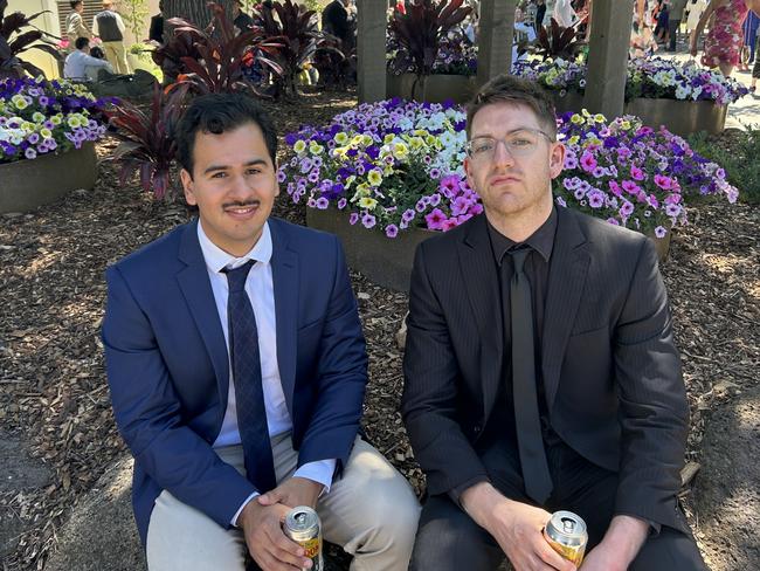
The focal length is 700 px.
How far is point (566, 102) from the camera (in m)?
7.168
